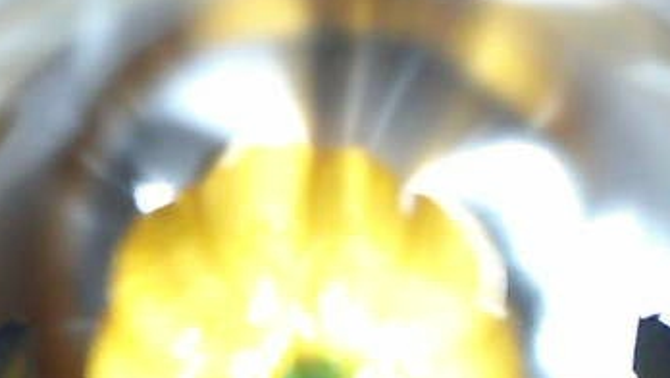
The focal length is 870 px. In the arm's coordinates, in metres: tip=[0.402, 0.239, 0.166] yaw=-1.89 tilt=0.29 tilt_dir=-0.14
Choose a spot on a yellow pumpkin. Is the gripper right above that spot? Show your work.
Yellow pumpkin: at (309, 353)
Spot straight below the gripper: (345, 300)
Offset right in the picture ≈ -0.006 m
Offset up in the picture ≈ -0.009 m
Picture right, in the arm's axes = (cos(yaw), sin(yaw)) = (cos(-1.89), sin(-1.89)) = (-0.314, -0.949)
Picture up, in the arm's axes = (-sin(yaw), cos(yaw)) = (0.949, -0.314)
Move = offset right · picture right + offset up · picture up = -0.006 · (-0.314, -0.949) + (-0.009) · (0.949, -0.314) = (-0.007, 0.009) m
New position = tip + move = (0.402, 0.239) + (-0.007, 0.009) = (0.395, 0.248) m
Distance to move = √((-0.007)² + 0.009²) = 0.011 m
Lined up (within 0.02 m)? 0.011 < 0.02, so yes
